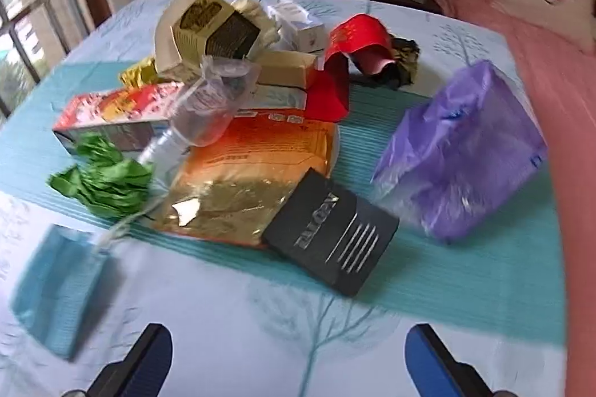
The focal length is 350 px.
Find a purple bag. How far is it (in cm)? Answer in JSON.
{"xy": [459, 160], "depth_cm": 21.9}
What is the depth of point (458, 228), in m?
0.226
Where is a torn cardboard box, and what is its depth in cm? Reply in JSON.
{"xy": [205, 28], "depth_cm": 27.0}
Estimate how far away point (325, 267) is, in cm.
21.6
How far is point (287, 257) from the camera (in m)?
0.220
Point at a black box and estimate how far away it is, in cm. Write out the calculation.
Location: (334, 234)
Opposite edges: (284, 202), (377, 262)
Apparent size = √((377 - 284)² + (262 - 202)²) = 111 px
Actual size ≈ 7.1 cm
Distance = focal length · actual size / apparent size = 350 · 7.1 / 111 = 22.4 cm
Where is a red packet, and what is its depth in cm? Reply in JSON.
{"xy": [360, 36], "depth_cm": 24.3}
